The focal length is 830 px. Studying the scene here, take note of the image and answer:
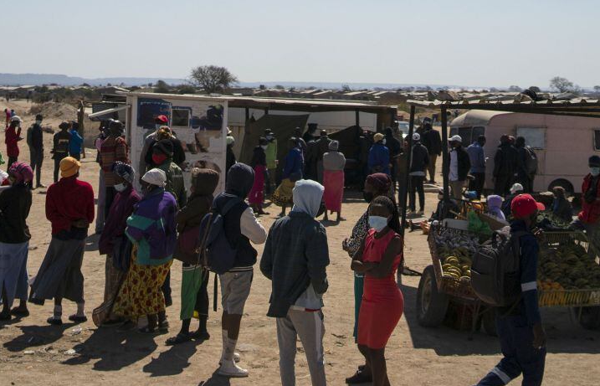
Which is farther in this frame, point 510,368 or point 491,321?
point 491,321

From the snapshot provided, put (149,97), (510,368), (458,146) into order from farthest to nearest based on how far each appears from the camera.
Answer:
(458,146) > (149,97) > (510,368)

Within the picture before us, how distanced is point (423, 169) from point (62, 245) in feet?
36.5

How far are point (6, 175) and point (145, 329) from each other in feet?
7.62

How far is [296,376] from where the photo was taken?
7575 mm

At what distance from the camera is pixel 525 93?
1066 centimetres

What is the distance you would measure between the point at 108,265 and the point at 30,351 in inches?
45.2

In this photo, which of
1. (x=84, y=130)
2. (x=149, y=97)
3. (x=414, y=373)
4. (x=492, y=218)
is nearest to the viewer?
(x=414, y=373)

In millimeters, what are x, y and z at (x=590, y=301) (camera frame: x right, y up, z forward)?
(3031, -1136, 8809)

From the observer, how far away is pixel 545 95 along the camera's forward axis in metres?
10.6

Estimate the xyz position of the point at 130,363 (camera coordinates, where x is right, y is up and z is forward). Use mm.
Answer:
(-1580, -1587, 7649)

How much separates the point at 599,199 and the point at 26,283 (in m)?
7.30

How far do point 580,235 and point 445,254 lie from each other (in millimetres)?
1638

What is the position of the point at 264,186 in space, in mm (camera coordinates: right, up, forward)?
(-856, 163, 20059)

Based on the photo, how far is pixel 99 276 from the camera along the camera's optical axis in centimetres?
1091

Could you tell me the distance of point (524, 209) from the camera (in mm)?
5880

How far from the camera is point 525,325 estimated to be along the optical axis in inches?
232

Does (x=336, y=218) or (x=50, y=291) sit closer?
(x=50, y=291)

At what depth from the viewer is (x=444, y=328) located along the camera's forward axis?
30.8 feet

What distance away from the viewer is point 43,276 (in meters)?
8.43

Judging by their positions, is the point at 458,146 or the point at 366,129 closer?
the point at 458,146

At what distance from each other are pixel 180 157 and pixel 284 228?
5405 millimetres

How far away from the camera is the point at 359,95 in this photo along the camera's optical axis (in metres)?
66.9
